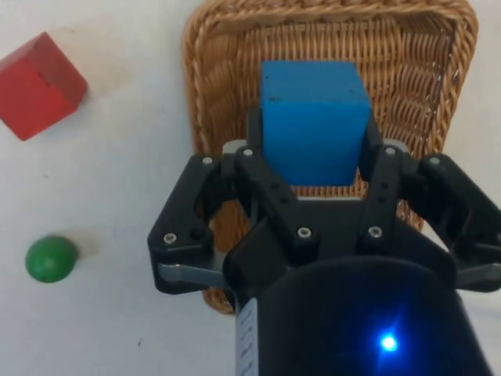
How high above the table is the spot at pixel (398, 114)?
2.6 centimeters
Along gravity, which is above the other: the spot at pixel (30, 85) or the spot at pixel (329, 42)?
the spot at pixel (30, 85)
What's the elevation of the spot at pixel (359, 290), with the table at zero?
29.0 centimeters
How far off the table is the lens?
36.7 centimeters
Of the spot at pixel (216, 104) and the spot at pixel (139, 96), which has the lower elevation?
the spot at pixel (139, 96)
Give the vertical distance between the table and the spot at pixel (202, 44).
5.9 centimeters
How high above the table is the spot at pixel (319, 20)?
1.6 centimeters
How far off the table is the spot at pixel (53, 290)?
0.0 centimeters
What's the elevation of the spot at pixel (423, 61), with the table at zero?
3.4 centimeters
